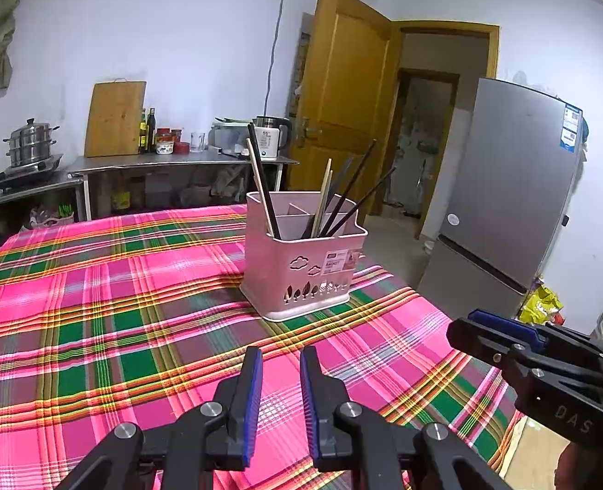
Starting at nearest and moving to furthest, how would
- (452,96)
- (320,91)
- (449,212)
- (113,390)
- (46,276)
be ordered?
(113,390)
(46,276)
(449,212)
(320,91)
(452,96)

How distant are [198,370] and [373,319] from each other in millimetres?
252

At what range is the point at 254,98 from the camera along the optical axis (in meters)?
1.70

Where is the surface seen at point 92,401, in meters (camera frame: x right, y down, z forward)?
(-0.197, 0.141, 0.182)

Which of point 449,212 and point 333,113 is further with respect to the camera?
point 333,113

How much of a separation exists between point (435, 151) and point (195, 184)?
135.63 inches

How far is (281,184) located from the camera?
5.699ft

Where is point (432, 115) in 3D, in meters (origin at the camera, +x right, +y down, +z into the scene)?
(1.717, -1.749, 3.174)

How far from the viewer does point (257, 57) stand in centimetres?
157.0

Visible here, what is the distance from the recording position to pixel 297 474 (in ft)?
0.57

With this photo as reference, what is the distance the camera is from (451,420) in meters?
0.24

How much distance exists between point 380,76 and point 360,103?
0.31 meters

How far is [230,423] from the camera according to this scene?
70 millimetres

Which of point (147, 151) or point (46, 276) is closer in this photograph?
point (46, 276)

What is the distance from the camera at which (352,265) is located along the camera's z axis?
401 millimetres

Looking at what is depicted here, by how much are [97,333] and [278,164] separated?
136.3 cm

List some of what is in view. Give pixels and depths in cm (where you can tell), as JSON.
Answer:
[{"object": "kettle", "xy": [271, 136], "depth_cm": 140.8}, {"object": "pink plastic utensil basket", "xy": [304, 277], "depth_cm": 34.9}, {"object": "cutting board", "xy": [115, 118], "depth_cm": 120.7}, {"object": "plaid tablecloth", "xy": [103, 328], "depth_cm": 26.7}, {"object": "steamer pot", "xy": [32, 143]}, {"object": "steel counter", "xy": [177, 162], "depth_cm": 119.7}]

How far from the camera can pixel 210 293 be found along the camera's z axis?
1.224 feet
